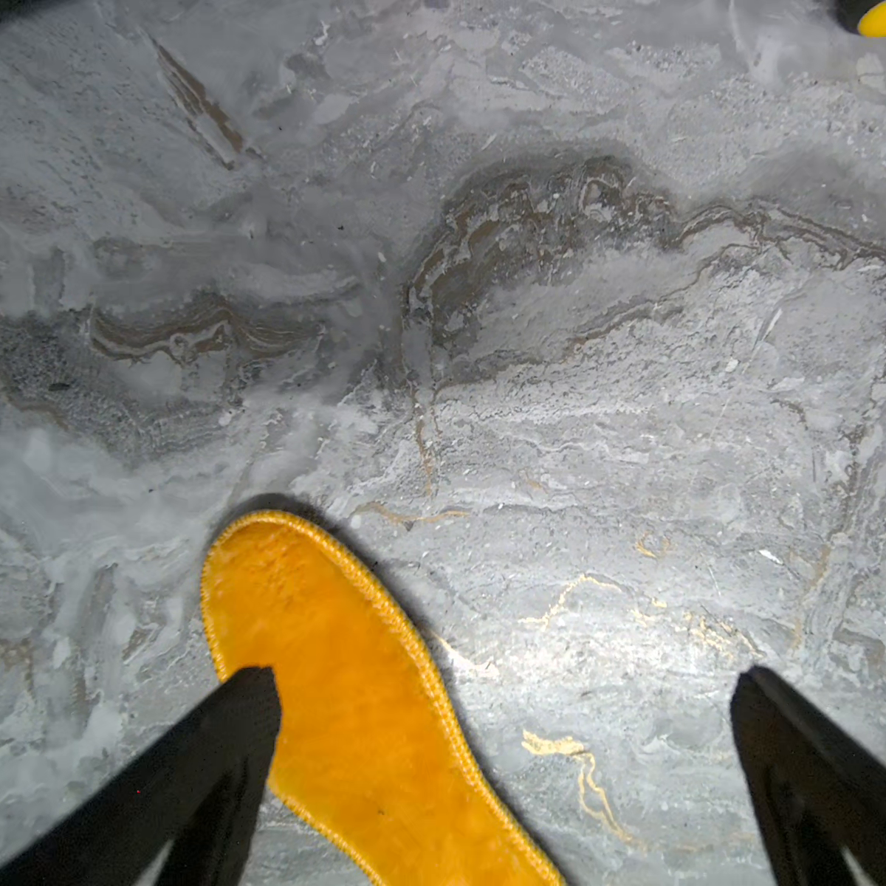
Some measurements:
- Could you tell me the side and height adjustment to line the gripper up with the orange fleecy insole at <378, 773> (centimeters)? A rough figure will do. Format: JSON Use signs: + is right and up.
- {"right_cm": -5, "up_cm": -12}
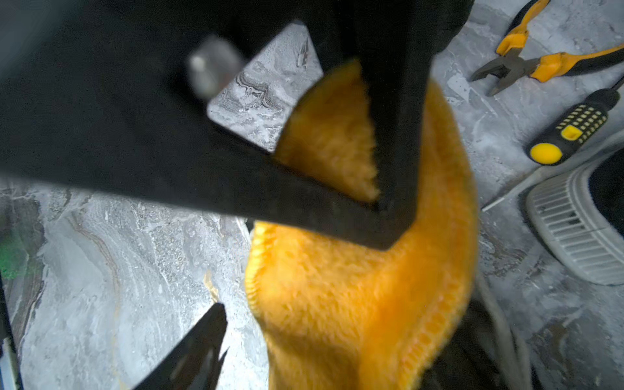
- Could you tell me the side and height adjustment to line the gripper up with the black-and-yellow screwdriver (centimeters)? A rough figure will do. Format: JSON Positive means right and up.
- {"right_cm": 20, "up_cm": 4}
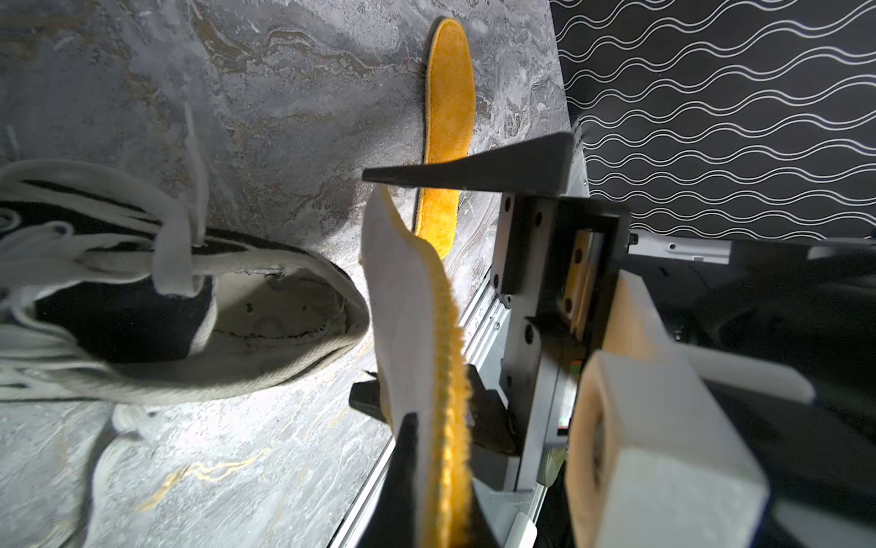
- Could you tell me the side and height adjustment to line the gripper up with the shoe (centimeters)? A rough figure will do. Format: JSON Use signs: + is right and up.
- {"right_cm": -12, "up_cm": 1}
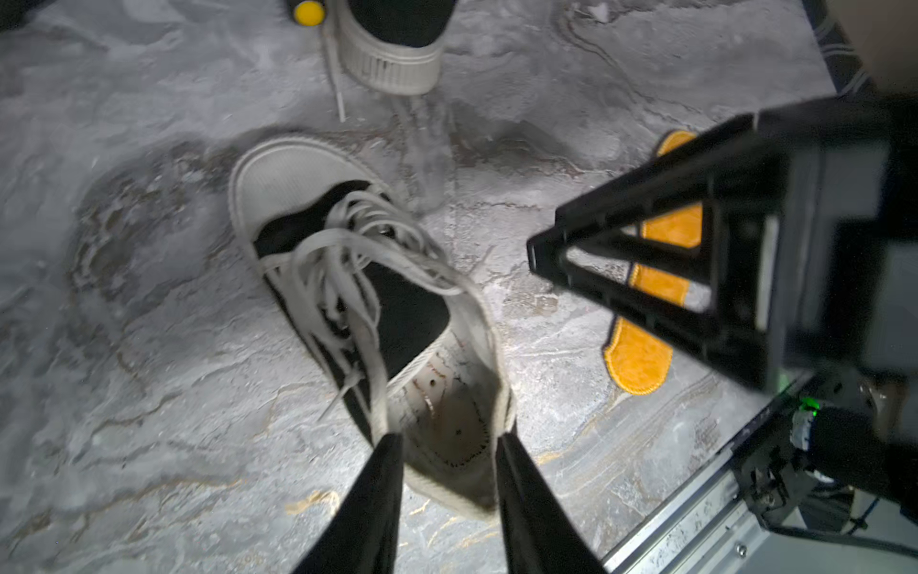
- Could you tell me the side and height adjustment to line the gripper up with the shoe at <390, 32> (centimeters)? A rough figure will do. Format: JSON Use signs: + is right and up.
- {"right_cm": -4, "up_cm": 12}
